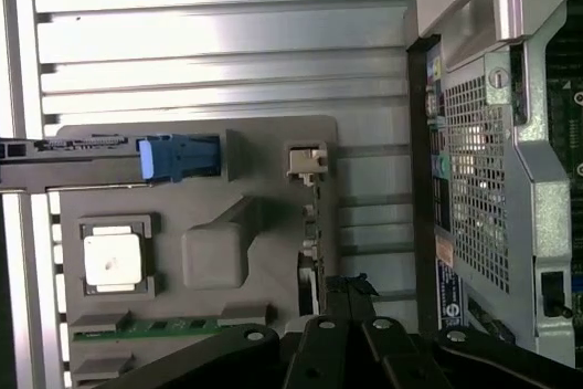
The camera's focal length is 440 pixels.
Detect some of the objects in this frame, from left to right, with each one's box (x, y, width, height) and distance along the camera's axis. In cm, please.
- green RAM module: [73, 318, 149, 23]; 32.5 cm
- small metal bracket: [287, 147, 41, 40]; 22.4 cm
- small metal bracket: [483, 50, 29, 56]; 19.7 cm

